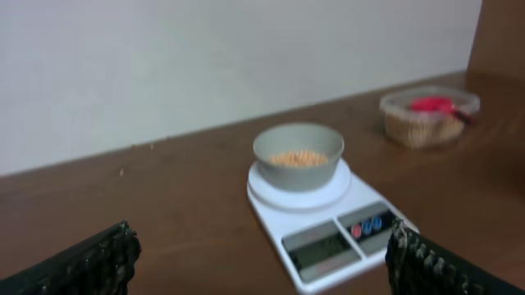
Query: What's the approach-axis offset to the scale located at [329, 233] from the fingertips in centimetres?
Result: 15.3 cm.
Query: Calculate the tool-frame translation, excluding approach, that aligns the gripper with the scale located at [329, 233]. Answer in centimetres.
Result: Right: 7.2 cm; down: 14.4 cm.
